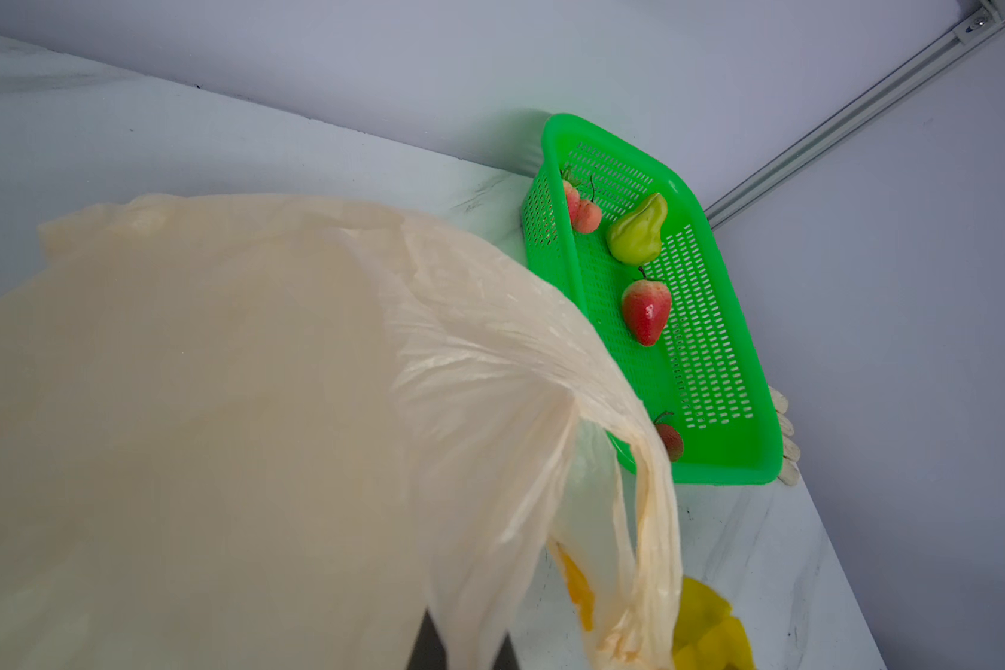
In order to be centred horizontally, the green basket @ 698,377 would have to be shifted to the left.
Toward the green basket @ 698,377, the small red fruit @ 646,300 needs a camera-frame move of 6.7 cm right, 8.7 cm down and 0.7 cm forward.
